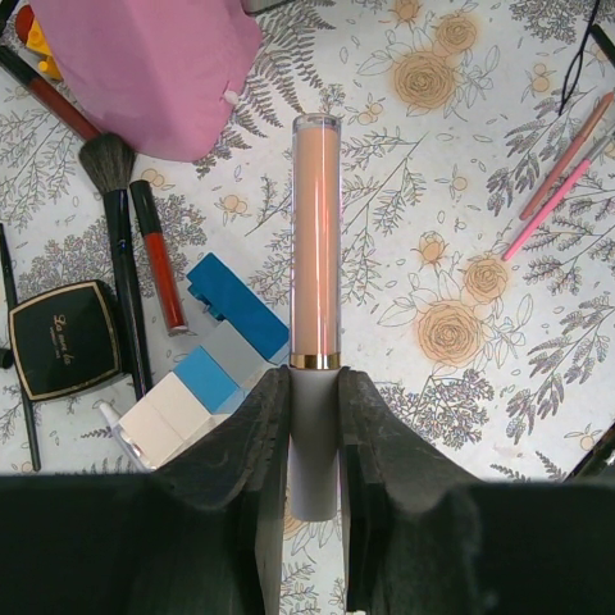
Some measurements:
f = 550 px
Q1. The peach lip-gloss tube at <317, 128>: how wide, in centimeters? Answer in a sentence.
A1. The span of the peach lip-gloss tube at <317, 128> from edge to edge is 1.2 cm.

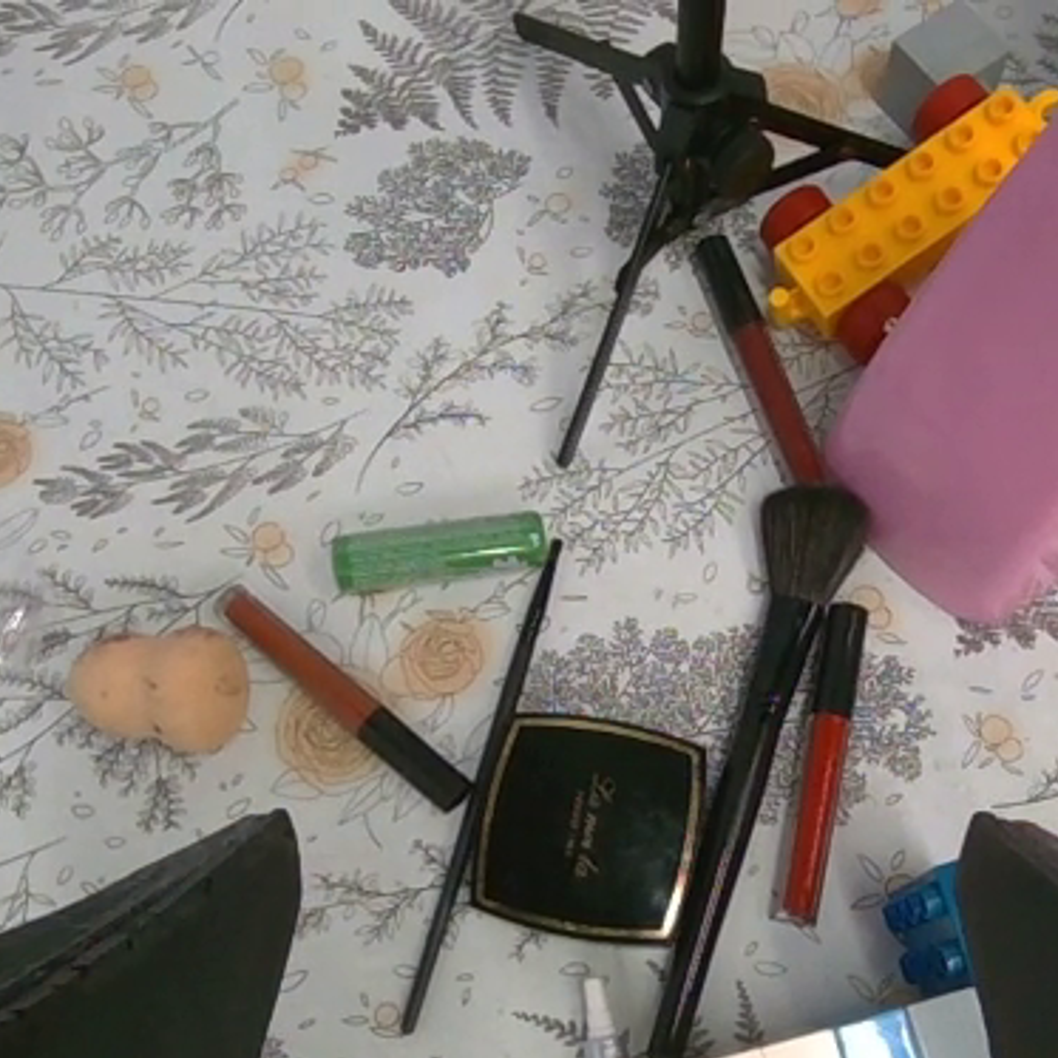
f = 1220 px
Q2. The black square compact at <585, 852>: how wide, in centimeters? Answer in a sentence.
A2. The span of the black square compact at <585, 852> from edge to edge is 6.4 cm.

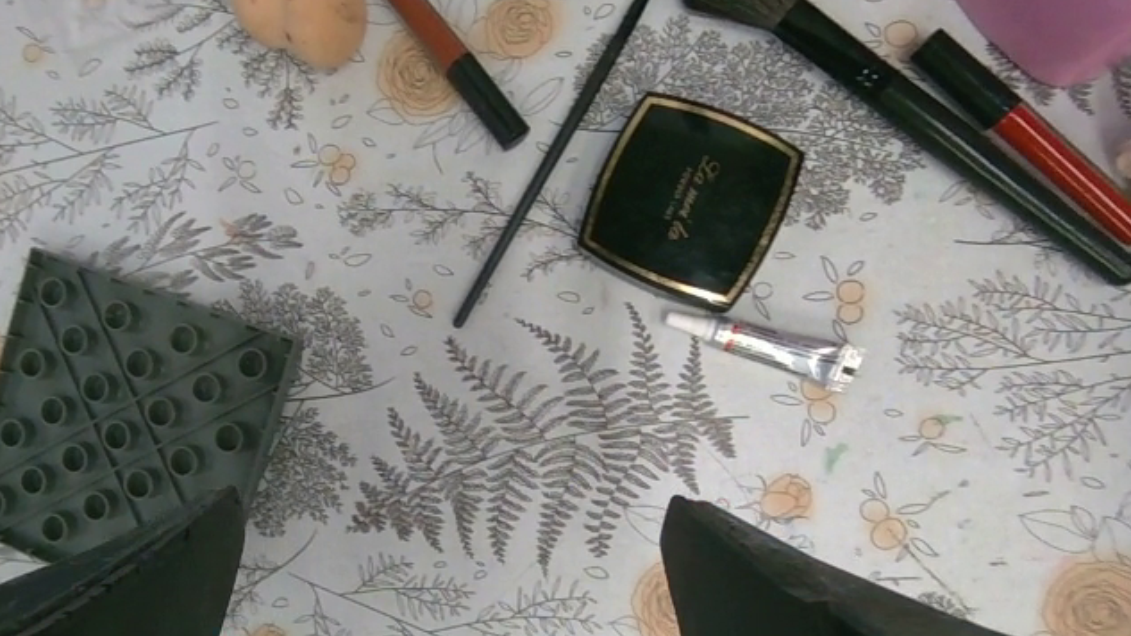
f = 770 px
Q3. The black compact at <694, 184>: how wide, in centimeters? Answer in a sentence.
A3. The span of the black compact at <694, 184> from edge to edge is 6.4 cm.

